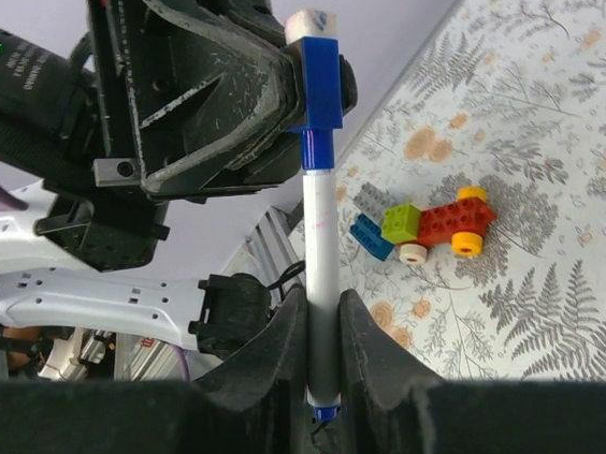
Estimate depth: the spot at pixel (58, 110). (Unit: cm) 24.0 centimetres.
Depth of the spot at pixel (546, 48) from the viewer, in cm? Looks like 46.2 centimetres.
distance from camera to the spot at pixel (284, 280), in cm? About 58.4 centimetres.
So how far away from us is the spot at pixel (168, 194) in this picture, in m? Close to 0.179 metres.
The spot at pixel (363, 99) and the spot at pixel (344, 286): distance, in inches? My estimate is 13.2 inches.
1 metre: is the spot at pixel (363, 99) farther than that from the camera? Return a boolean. False
